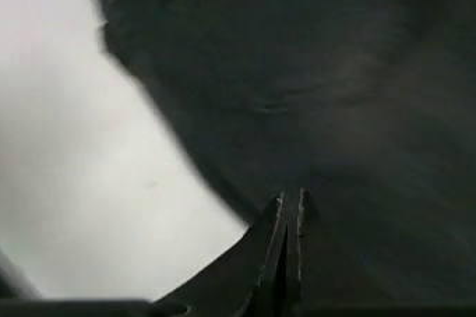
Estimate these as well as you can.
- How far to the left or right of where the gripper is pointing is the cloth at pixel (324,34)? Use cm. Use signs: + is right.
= +1.3
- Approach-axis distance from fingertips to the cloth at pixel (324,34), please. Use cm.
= 18.1
